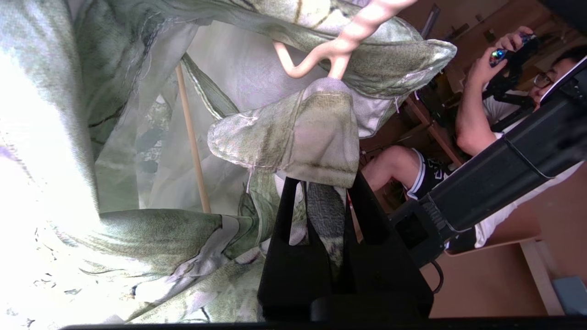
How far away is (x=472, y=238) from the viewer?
1080 millimetres
